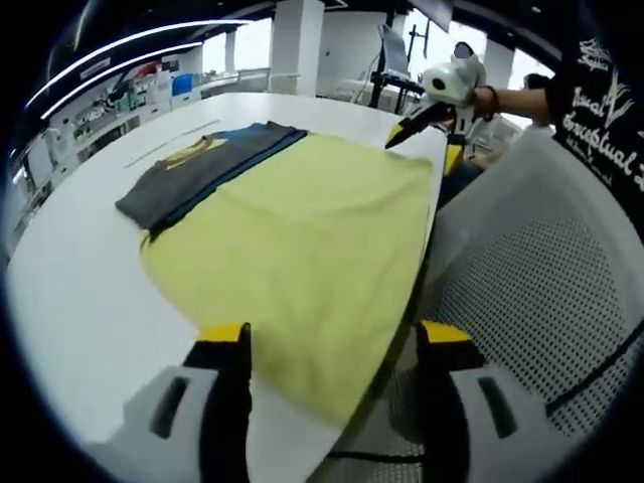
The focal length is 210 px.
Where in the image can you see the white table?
[70,282]

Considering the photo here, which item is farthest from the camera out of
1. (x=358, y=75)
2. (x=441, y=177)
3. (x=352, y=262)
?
(x=358, y=75)

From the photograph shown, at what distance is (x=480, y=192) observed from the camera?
0.619 feet

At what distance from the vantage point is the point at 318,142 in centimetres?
35.9

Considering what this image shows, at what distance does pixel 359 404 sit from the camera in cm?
10.2

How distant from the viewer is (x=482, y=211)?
0.169m

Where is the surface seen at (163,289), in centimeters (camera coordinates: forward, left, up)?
(13.6, 14.4, -4.5)

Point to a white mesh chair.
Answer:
(523,282)

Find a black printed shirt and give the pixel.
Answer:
[604, 111]

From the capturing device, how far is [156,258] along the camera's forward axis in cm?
15.4

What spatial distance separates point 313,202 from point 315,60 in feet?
16.227

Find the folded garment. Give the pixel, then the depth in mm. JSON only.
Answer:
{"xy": [196, 167], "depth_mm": 267}

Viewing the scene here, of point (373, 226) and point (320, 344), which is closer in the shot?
point (320, 344)

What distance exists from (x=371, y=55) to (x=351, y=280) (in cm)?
523.7

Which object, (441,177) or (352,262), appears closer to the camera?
(352,262)

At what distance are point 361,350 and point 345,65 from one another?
541.9cm

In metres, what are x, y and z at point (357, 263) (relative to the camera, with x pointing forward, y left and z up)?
(0.179, -0.023, -0.023)

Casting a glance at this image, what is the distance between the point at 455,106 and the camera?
9.85 inches

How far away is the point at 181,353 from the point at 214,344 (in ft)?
0.220

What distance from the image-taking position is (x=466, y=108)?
24.0 centimetres

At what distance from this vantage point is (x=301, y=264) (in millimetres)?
173

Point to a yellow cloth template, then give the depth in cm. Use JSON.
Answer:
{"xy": [302, 231], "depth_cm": 19.9}
